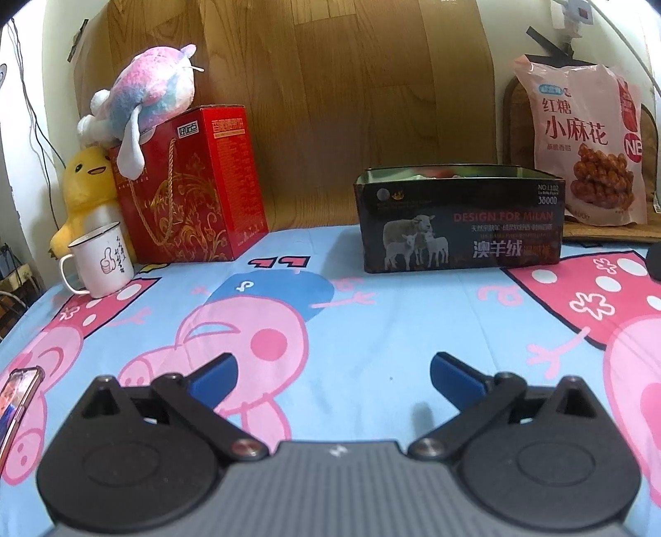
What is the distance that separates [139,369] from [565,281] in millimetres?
379

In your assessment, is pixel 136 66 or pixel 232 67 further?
pixel 232 67

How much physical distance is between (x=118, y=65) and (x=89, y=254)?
0.38 meters

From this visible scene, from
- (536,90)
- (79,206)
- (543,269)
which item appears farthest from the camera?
(79,206)

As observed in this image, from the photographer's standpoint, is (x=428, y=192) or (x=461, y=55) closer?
(x=428, y=192)

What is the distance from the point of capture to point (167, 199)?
36.2cm

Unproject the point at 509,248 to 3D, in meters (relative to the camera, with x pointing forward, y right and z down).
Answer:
(0.258, 0.162, -0.034)

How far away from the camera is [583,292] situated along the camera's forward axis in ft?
0.68

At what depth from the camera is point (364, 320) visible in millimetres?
229

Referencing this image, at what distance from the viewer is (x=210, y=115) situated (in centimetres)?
30.6

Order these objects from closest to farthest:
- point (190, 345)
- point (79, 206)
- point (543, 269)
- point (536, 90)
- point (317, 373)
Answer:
point (317, 373) → point (190, 345) → point (543, 269) → point (536, 90) → point (79, 206)

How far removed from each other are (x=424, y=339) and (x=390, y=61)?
370mm

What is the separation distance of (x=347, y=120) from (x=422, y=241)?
0.791ft

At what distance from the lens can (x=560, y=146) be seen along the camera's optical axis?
30.1 cm

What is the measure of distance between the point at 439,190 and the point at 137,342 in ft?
1.00

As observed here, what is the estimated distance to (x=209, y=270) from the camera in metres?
0.36

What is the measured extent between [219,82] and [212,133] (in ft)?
0.53

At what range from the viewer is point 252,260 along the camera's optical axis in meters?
0.36

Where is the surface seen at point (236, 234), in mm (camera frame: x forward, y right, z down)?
(381, -133, -64)

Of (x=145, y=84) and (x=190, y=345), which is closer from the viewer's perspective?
(x=190, y=345)

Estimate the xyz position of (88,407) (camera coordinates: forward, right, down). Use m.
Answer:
(0.064, -0.075, 0.037)

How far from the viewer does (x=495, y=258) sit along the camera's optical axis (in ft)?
0.87

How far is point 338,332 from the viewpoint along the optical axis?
0.22 metres
